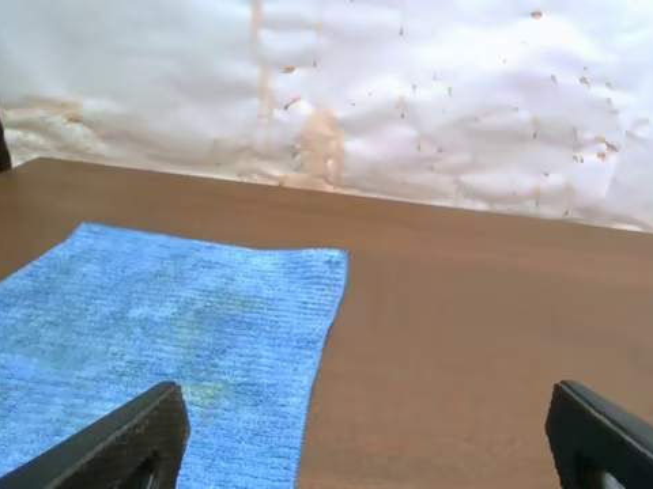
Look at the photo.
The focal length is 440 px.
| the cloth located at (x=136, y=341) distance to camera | 0.348 m |
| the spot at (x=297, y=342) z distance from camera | 0.354 m |
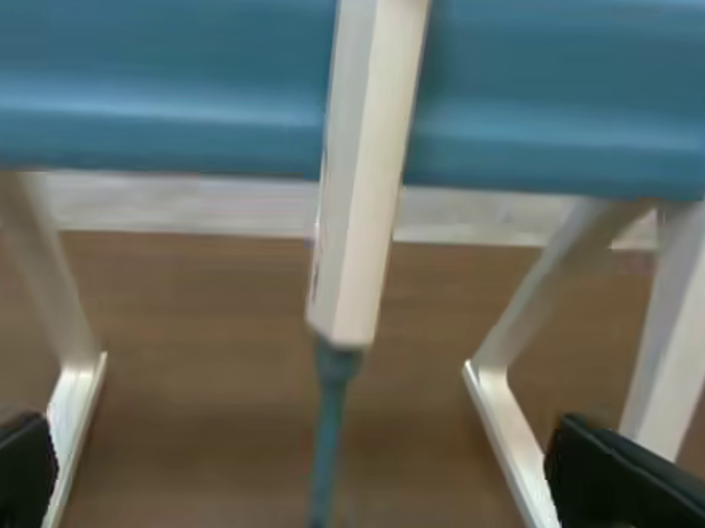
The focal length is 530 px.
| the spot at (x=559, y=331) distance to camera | 0.476 m |
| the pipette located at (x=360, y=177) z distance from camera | 0.144 m |
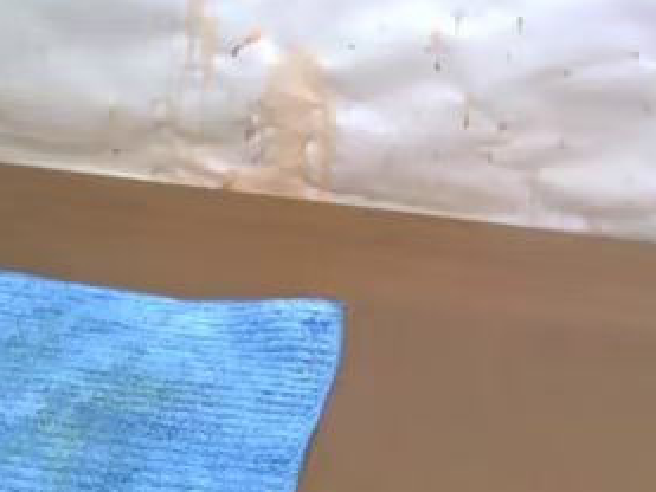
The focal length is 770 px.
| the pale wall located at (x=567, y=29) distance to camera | 0.557 m |
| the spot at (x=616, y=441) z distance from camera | 0.381 m |
